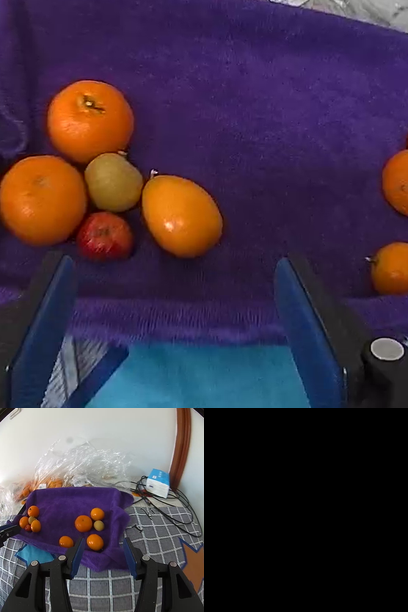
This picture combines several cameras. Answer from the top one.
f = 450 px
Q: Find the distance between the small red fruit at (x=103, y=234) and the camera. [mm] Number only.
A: 186
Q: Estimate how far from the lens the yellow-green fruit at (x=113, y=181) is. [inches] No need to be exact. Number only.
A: 8
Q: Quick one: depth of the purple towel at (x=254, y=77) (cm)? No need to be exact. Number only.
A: 29
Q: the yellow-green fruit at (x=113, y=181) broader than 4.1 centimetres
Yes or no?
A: No.
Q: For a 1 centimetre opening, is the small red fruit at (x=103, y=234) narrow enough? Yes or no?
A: No.
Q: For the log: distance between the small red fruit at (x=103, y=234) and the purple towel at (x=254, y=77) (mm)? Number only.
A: 154
